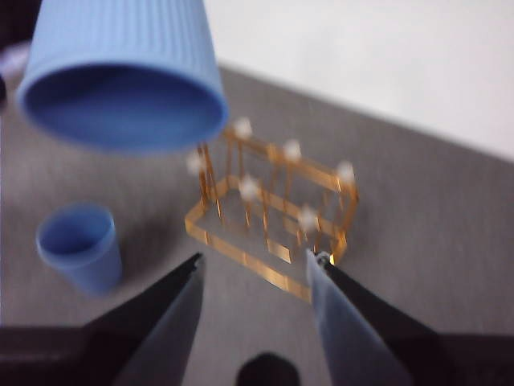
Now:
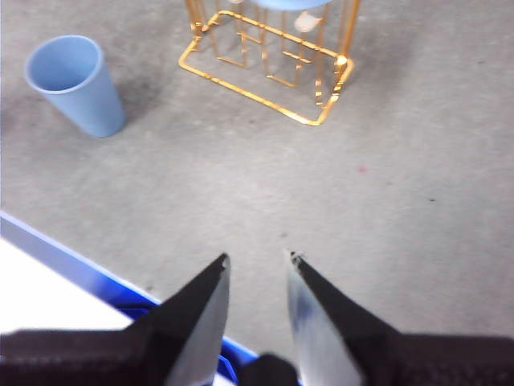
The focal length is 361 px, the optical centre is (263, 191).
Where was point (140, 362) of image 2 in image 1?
on the gripper
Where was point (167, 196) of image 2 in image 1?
hidden
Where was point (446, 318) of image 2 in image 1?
out of view
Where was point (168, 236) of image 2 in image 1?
out of view
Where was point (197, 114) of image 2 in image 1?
hidden
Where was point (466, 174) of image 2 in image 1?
hidden
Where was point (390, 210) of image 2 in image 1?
out of view
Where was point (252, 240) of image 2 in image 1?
out of view
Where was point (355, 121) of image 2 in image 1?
hidden
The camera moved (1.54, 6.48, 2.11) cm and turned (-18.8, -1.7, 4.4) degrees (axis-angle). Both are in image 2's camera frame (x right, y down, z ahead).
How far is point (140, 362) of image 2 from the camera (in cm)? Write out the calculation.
In image 1: it moves with the camera, so can't triangulate
Depth by eye ≈ 5.2 cm
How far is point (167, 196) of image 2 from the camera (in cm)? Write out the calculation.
In image 1: hidden, so can't triangulate
Depth by eye ≈ 44.6 cm
